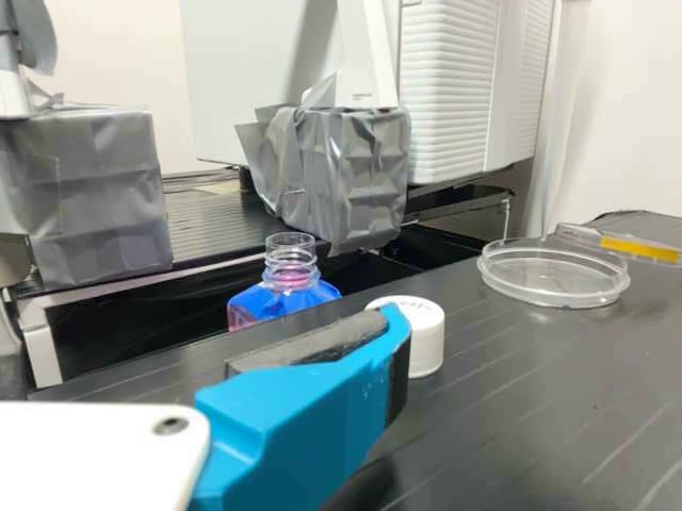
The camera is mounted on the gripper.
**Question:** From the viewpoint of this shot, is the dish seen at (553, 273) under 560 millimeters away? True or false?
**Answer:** true

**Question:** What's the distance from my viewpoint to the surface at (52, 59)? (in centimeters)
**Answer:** 25.6 centimeters

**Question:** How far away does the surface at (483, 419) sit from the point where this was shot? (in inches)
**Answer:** 7.4 inches

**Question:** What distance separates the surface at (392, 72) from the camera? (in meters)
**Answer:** 0.403 meters

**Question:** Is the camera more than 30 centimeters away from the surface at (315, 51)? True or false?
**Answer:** true

